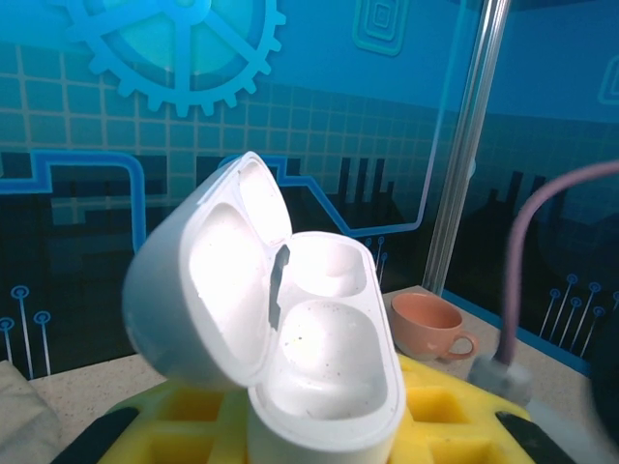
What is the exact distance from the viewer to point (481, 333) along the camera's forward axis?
0.720 m

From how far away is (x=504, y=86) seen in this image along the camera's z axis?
29.83 inches

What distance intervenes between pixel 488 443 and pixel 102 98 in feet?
1.672

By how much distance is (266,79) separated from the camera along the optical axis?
0.551m

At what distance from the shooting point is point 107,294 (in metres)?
0.512

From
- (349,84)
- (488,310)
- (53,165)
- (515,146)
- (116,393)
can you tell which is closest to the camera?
(53,165)

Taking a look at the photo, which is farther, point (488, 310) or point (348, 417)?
point (488, 310)

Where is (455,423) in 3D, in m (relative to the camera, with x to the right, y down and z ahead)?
(0.025, 0.033, 0.064)

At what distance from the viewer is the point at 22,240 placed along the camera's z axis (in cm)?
43.8

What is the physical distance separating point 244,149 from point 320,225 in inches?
8.13

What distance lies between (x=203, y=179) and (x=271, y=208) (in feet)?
1.588

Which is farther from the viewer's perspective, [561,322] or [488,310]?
[488,310]

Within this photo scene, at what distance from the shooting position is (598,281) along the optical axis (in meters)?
0.655

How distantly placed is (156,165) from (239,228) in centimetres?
48.1

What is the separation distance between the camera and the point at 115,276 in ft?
1.678

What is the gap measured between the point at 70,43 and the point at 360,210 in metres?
0.516

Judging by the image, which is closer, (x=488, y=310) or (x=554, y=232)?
(x=554, y=232)

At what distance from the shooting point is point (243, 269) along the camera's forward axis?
0.064 meters

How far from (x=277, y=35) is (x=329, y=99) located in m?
0.131

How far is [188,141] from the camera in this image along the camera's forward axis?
514mm

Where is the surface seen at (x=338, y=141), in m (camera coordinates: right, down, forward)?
(0.050, -0.157, 0.657)

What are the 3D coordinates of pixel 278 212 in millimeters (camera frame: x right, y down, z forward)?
(-7, -4, 88)

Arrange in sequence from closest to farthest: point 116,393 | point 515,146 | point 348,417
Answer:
1. point 348,417
2. point 116,393
3. point 515,146
